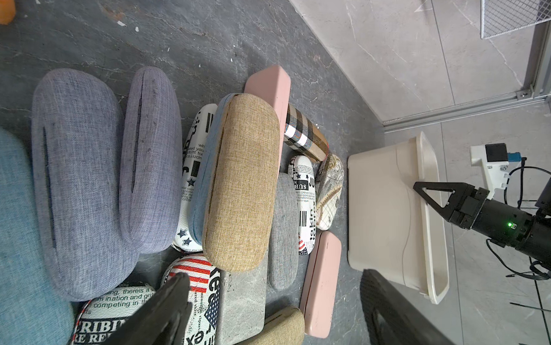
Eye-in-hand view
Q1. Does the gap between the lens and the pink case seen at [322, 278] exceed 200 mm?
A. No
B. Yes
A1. B

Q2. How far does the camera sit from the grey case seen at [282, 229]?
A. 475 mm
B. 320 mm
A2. B

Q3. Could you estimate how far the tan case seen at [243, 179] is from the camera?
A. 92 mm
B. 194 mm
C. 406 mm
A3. B

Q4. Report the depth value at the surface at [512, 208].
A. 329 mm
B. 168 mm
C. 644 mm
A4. A

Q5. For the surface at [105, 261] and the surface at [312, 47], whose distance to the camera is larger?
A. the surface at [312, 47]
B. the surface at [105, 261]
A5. A

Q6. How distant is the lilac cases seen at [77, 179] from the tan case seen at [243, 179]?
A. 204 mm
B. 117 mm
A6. B

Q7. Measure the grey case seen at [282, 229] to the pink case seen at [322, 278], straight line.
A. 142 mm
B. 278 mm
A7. A

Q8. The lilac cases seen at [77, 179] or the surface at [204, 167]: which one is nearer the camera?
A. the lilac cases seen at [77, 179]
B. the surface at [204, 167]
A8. A

